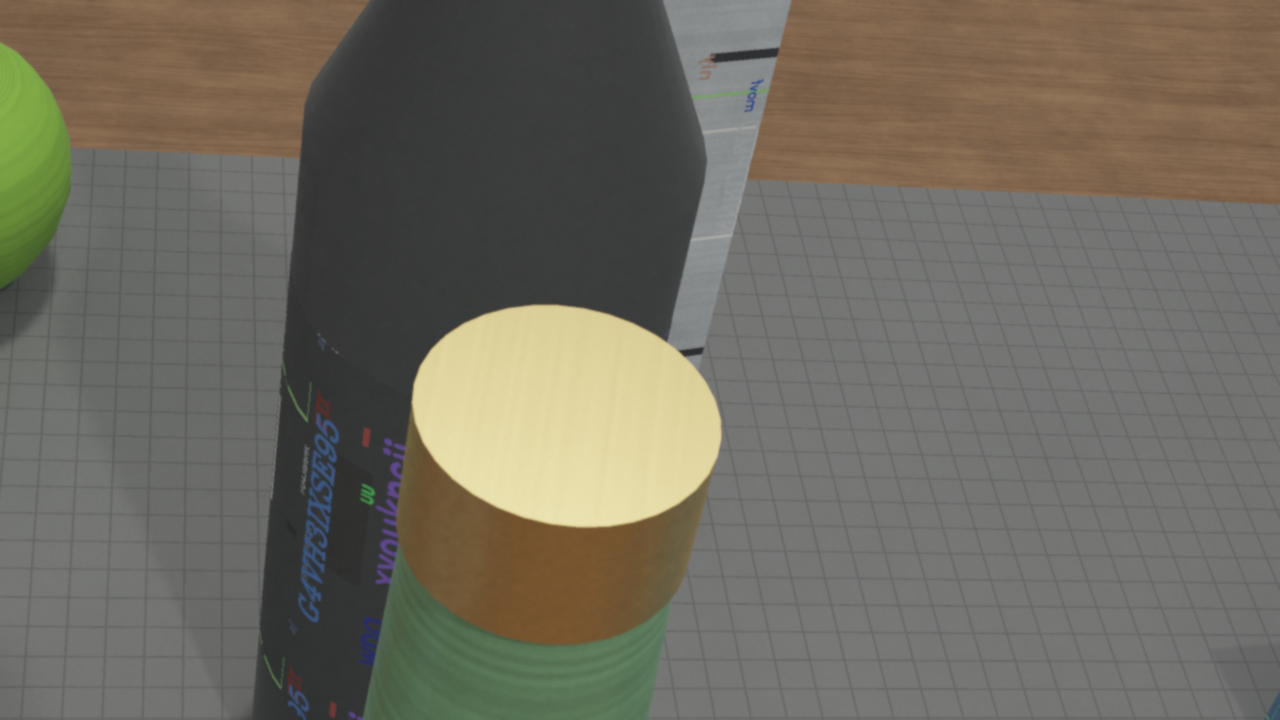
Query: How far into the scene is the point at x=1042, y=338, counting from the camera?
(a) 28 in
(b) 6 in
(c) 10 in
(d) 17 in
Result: a
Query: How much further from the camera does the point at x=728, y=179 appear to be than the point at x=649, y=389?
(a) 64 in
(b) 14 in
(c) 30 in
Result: b
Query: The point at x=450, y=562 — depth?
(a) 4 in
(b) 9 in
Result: b
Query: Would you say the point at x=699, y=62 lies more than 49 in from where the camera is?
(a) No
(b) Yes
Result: a
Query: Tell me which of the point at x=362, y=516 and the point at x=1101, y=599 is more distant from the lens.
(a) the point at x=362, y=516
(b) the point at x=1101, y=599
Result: b
